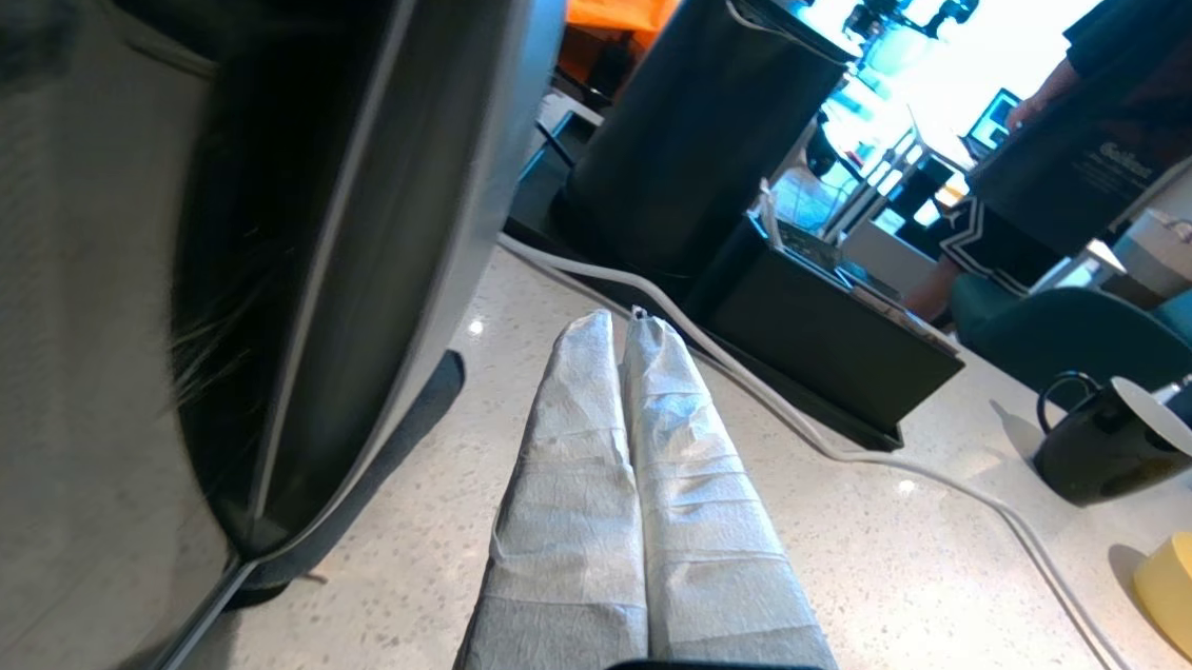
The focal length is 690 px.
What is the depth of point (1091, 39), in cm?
147.1
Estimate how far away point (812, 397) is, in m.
0.497
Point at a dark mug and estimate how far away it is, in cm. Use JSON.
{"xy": [1106, 435], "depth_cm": 57.2}
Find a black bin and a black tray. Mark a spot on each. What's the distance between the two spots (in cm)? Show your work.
Black bin: pixel (696, 130), depth ≈ 44.8 cm
Black tray: pixel (820, 340), depth ≈ 47.9 cm
Gap across the image ≈ 16.7 cm
Depth gap = 47.9 - 44.8 = 3.1 cm
Distance = sqrt(gap across the image^2 + depth gap^2) = sqrt(16.7^2 + 3.1^2) = 17.0 cm
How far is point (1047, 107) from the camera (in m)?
1.567
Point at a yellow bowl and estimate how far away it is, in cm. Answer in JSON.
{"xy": [1185, 597], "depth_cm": 51.0}
